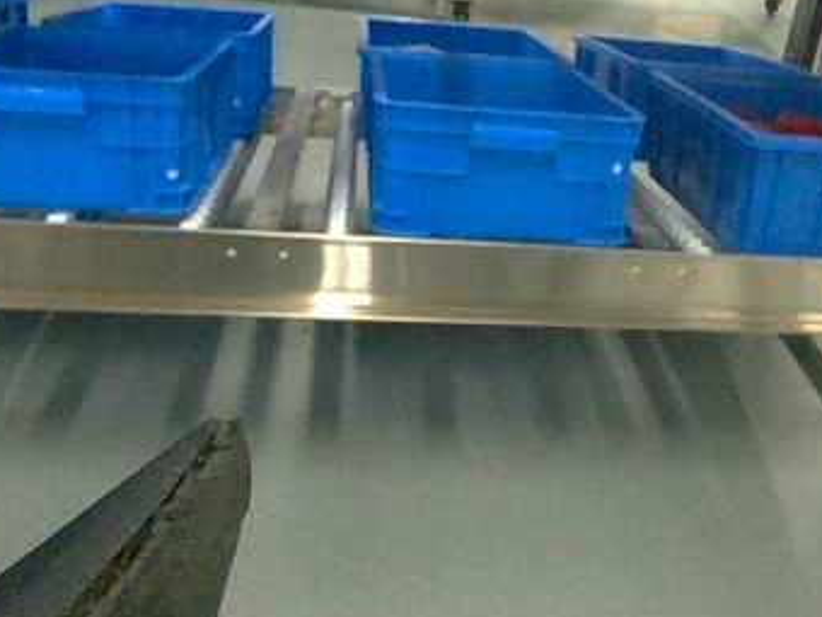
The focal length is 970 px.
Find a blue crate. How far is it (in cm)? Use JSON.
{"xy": [489, 148], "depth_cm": 114.2}
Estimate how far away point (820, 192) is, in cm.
121.2
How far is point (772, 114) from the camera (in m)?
1.610
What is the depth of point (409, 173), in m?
1.132
